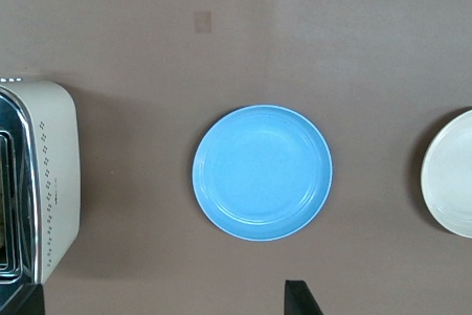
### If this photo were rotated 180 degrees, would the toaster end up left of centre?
no

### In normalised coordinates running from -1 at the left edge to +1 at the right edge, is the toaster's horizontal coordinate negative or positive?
negative

